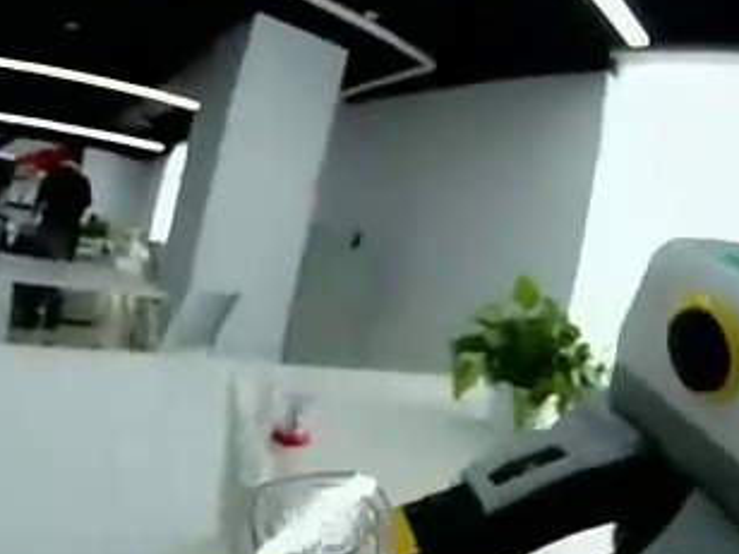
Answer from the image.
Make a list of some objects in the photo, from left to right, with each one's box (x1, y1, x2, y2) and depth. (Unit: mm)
1. white office chair: [158, 290, 238, 353], 1931 mm
2. green potted plant: [451, 276, 607, 429], 1106 mm

